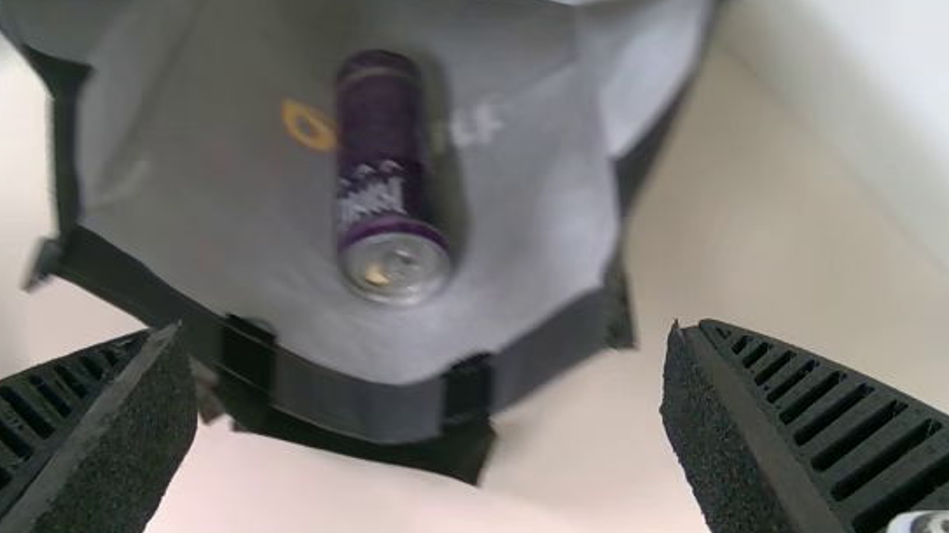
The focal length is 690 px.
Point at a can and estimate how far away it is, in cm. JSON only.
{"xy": [387, 179], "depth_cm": 34.0}
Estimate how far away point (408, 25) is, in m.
0.445
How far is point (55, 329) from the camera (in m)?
0.418
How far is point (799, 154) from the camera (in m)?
0.461
